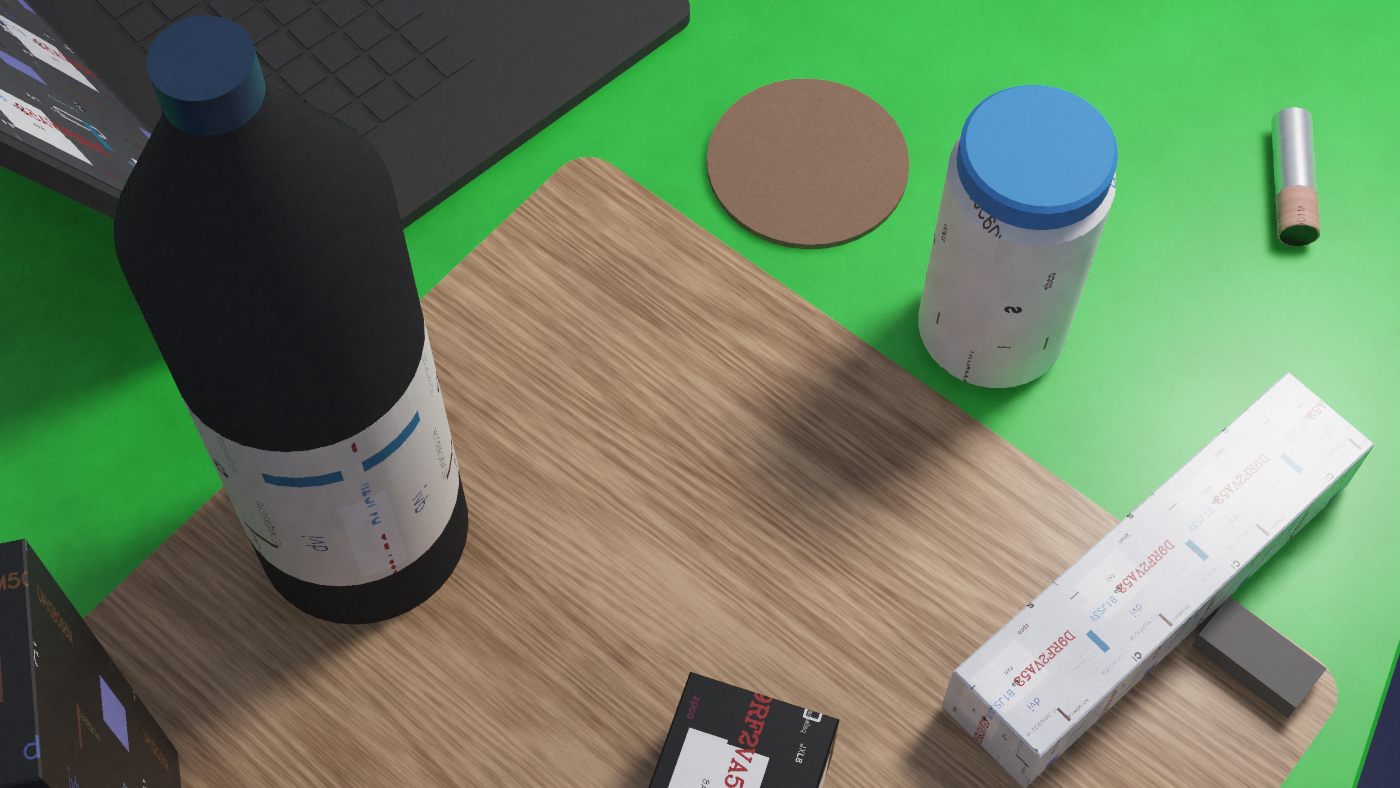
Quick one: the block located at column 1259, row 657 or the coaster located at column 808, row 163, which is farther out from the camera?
The coaster

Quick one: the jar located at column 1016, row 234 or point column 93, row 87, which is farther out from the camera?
Point column 93, row 87

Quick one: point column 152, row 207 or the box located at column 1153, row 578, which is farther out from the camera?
The box located at column 1153, row 578

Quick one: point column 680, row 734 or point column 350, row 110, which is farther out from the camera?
Point column 350, row 110

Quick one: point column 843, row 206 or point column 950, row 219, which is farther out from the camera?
Point column 843, row 206

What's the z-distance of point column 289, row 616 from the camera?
31.5 in

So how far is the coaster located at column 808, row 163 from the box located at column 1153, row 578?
10.2 in

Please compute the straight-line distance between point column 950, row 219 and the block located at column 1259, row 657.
8.4 in

